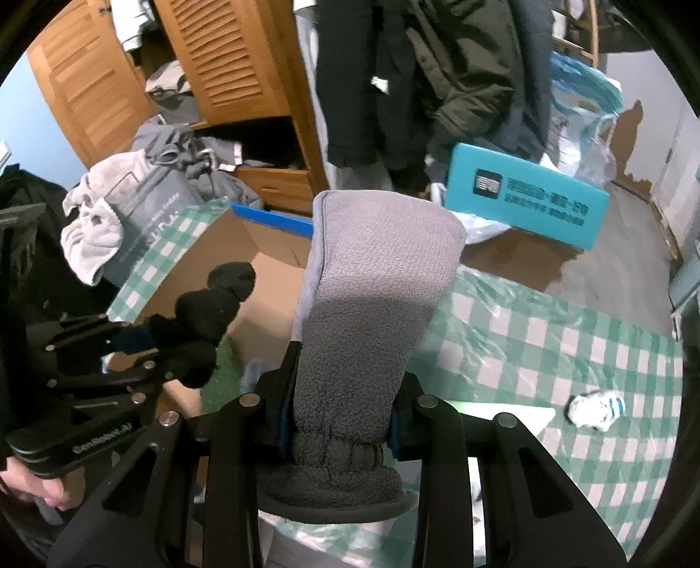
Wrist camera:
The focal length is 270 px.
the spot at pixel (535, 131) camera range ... 33.0 cm
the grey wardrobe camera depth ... No grey wardrobe in this image
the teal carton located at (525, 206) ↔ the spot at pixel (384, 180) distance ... 49.3 cm
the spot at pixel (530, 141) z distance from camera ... 35.1 cm
